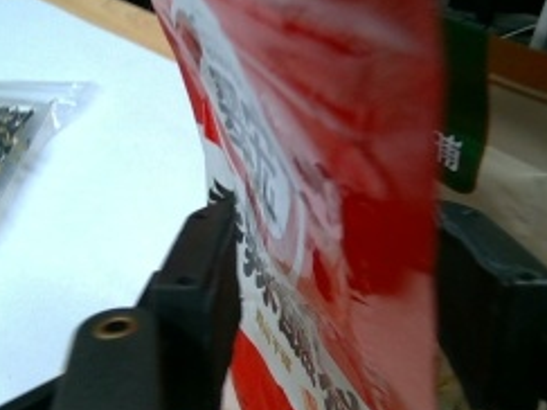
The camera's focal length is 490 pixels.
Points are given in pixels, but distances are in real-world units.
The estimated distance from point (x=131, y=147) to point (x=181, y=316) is 0.310m.
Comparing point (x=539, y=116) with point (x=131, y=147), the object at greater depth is point (x=131, y=147).
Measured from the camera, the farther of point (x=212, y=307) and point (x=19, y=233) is point (x=19, y=233).
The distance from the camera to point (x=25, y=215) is 0.320m.
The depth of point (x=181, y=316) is 0.073m.
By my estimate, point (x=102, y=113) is 0.394m from the camera.
